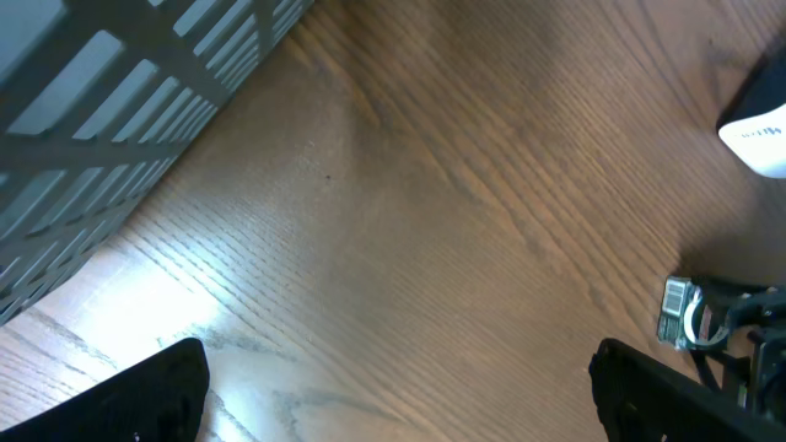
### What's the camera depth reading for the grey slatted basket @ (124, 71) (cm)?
11.1

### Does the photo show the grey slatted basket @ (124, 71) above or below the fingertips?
above

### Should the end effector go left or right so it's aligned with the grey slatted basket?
left

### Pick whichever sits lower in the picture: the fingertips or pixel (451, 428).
pixel (451, 428)

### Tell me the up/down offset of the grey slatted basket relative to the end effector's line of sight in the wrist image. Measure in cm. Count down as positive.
-6.1

